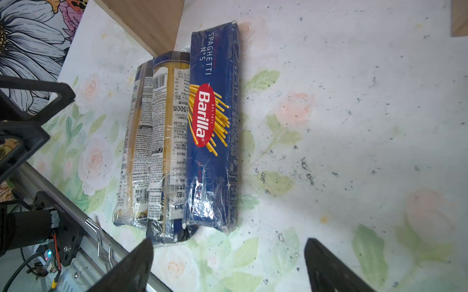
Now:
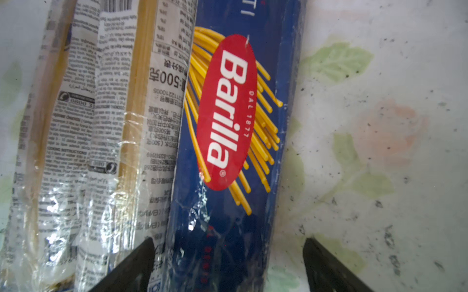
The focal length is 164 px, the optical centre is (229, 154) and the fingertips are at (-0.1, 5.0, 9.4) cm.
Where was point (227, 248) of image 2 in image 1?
[207, 170]
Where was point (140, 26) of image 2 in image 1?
[168, 90]
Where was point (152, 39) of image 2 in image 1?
[173, 94]
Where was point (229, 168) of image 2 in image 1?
[205, 137]
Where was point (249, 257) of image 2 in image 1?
[219, 175]
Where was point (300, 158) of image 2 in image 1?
[251, 133]
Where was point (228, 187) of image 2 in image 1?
[205, 145]
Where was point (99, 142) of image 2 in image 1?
[155, 140]
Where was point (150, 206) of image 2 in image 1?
[177, 165]
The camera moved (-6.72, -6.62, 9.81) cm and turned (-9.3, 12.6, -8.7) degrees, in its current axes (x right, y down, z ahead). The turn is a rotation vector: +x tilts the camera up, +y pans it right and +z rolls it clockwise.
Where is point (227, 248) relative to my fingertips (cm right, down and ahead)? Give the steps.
Match in image 1: (207, 170)
Lens distortion: small
Without the rotation = (207, 170) rotated by (9.3, -12.6, 8.7) degrees = (168, 137)
Shift in y = 137 - 248 = -111 px
Pixels from centre = 137 - 154 = -17 px
Depth = (focal length · move down - pixels from centre · move ahead) / shift = (164 · (-6.62) - (-17) · 9.81) / (-111) = (-1085.68 - (-166.77)) / (-111) = -918.91 / (-111) = 8.3 cm
Right of the camera ≈ -0.1 cm
Down from the camera ≈ 4.5 cm
From the fingertips = (right, down, depth) - fingertips = (-0.1, 4.5, 8.3) - (-0.1, 5.0, 9.4) = (0.0, -0.5, -1.1) cm
Between the fingers? maybe
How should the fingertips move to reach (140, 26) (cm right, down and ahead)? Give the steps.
Match in image 1: (168, 90)
Lens distortion: small, but non-square pixels can throw off triangulation
Depth ≈ 10.3 cm
Right of the camera ≈ -5.6 cm
Down from the camera ≈ -7.5 cm
From the fingertips = (right, down, depth) - fingertips = (-5.6, -7.5, 10.3) - (-0.1, 5.0, 9.4) = (-5.5, -12.5, 0.9) cm
Between the fingers? no
